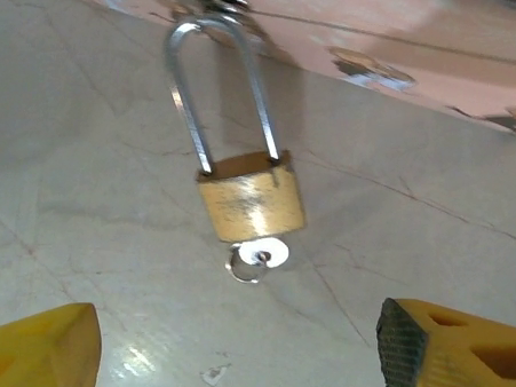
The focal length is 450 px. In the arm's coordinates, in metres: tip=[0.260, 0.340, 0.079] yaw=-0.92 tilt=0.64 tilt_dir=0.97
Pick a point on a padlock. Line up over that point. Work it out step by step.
Padlock: at (249, 190)
Where the gripper would land: (281, 283)
Offset right in the picture ≈ -0.006 m
Offset up in the picture ≈ 0.031 m
Picture right, in the arm's axes = (cos(yaw), sin(yaw)) = (cos(-0.92), sin(-0.92)) = (0.606, -0.796)
Picture up, in the arm's axes = (-sin(yaw), cos(yaw)) = (0.796, 0.606)
Move = offset right × picture right + offset up × picture up = -0.006 × (0.606, -0.796) + 0.031 × (0.796, 0.606) = (0.021, 0.024) m
Target = tip + move = (0.260, 0.340) + (0.021, 0.024) = (0.281, 0.364) m
Distance to move = √(0.021² + 0.024²) = 0.032 m
Lined up already (within 0.02 m)? 0.032 ≥ 0.02, so no
